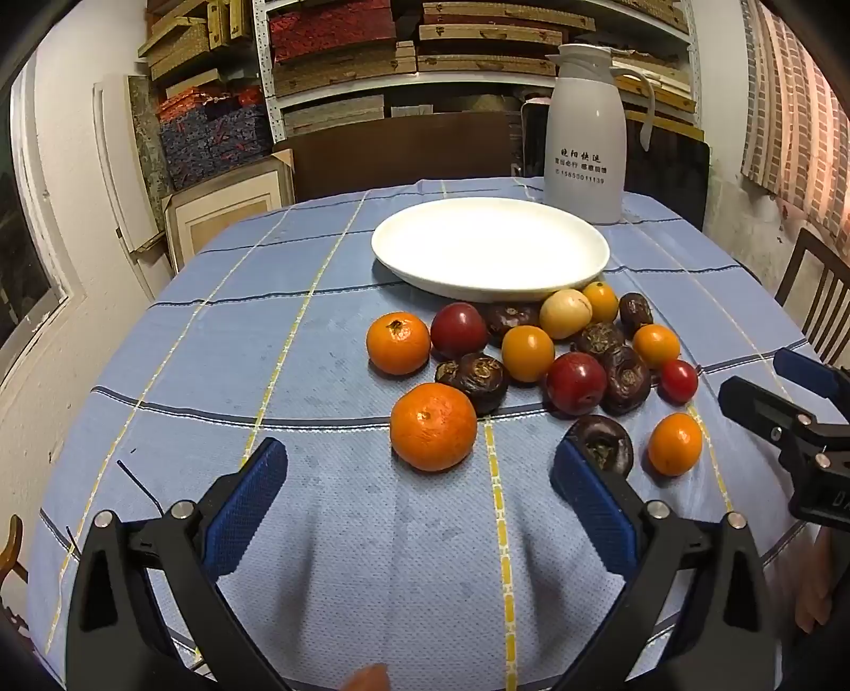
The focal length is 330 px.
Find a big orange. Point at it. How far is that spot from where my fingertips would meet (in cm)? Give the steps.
Where the fingertips would meet: pixel (419, 435), depth ≈ 13.1 cm
Big orange: pixel (432, 421), depth ≈ 15.7 cm
Forward = object depth - fingertip depth = 15.7 - 13.1 = 2.6 cm
Right of the fingertips ≈ 0.6 cm
Down from the fingertips ≈ 0.0 cm
Total distance = √(forward² + right² + down²) = √(2.6² + 0.6² + 0.0²) = 2.7 cm
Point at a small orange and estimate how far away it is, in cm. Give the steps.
Pixel: (397, 337)
Opposite edges: (366, 343), (430, 343)
Apparent span = 430 - 366 = 64 px
Actual span ≈ 4.3 cm
Depth = focal length × actual span / apparent span = 330 × 4.3 / 64 = 22.2 cm
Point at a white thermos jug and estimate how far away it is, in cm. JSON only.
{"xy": [585, 131], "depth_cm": 35.0}
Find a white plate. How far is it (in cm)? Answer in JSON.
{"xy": [467, 248], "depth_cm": 36.8}
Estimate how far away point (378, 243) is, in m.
0.326
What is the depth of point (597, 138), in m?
0.349
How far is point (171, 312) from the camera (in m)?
0.341
